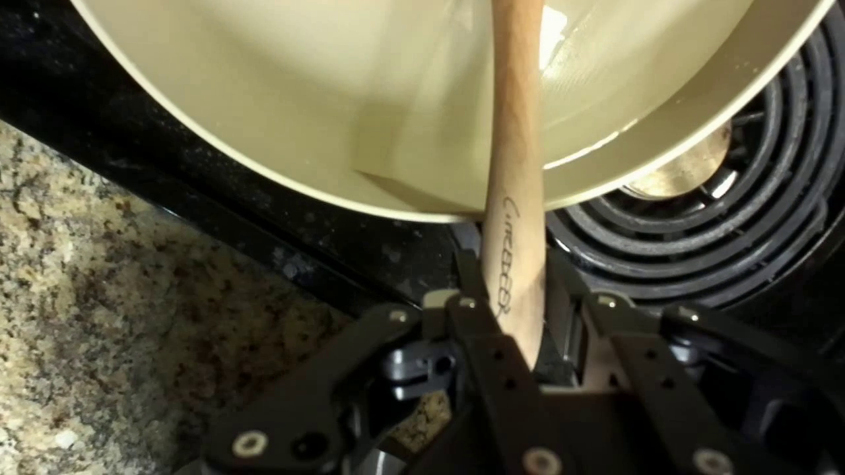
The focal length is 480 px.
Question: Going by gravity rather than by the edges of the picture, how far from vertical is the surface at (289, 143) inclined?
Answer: 22 degrees

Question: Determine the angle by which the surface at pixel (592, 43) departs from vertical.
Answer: 78 degrees

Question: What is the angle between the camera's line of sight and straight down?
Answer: 15 degrees

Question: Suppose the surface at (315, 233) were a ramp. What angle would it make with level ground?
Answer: 2 degrees

